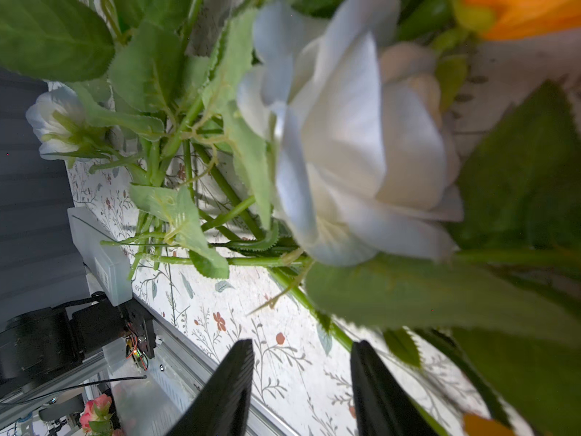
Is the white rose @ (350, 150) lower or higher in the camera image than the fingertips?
higher
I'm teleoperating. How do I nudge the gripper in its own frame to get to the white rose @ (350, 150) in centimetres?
right: 0.9, up: 7.6 and back: 1.1
